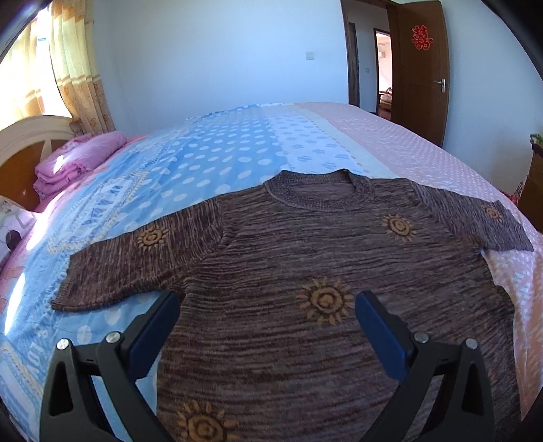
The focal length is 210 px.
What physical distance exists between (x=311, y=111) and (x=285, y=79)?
1315mm

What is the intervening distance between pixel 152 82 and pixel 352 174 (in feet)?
7.684

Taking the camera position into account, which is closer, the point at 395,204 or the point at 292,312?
the point at 292,312

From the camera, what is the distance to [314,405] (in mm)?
112

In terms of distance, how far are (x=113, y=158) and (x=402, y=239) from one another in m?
1.139

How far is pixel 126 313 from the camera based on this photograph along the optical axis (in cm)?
18.8

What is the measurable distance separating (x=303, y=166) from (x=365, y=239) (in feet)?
0.752

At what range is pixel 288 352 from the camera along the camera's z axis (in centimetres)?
14.9

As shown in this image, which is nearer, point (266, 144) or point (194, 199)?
point (194, 199)

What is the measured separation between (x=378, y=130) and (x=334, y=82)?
5.694ft

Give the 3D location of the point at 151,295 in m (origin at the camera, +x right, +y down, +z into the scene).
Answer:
(-0.143, 0.088, 0.211)

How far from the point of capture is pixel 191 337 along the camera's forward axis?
163 mm

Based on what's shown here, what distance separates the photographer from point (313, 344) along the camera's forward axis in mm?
153

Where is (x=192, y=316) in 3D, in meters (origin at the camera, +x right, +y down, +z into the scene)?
(-0.076, 0.092, 0.180)

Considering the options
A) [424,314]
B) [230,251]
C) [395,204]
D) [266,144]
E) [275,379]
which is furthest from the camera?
[266,144]

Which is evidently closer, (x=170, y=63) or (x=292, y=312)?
(x=292, y=312)

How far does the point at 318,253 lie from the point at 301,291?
0.179 feet

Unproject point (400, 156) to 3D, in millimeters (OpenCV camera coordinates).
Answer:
(336, -171, 456)

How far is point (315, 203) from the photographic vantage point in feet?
1.024

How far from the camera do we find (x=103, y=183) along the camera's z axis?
1.738 feet

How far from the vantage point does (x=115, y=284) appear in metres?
0.220

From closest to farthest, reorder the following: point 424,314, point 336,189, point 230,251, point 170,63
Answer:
point 424,314, point 230,251, point 336,189, point 170,63

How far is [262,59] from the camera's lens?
66.45 inches
